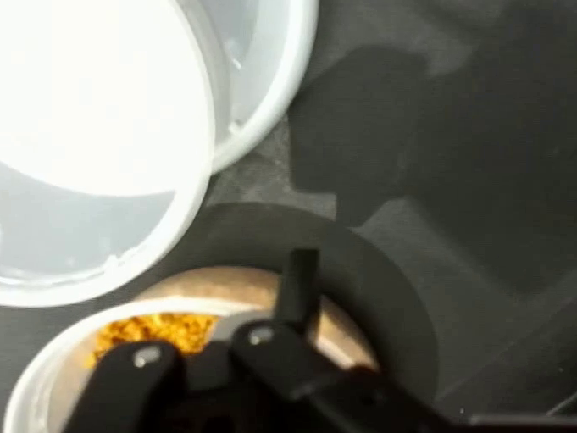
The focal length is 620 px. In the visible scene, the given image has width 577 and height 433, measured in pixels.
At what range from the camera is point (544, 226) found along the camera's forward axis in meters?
0.184

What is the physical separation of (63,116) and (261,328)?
10.9cm

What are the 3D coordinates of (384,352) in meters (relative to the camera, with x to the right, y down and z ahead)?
(0.033, 0.047, 0.213)

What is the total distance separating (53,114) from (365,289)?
108 millimetres

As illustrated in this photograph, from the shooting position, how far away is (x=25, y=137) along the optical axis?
197 millimetres

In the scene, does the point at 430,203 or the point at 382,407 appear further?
the point at 430,203

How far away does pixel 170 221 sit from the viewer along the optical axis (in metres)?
0.192

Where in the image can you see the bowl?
(27, 429)

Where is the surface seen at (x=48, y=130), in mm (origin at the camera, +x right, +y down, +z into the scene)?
(-70, -26, 195)

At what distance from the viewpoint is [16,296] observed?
0.206 m

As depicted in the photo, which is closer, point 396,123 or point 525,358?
point 396,123

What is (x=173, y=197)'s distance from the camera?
0.636 feet

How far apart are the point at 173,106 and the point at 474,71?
8.6cm

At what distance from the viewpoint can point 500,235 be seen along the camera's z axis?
188 mm

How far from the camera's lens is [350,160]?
187 mm

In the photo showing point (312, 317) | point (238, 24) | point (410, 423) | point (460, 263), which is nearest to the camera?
point (410, 423)

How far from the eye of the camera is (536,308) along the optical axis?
0.643ft

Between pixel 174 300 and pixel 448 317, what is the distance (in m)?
0.088
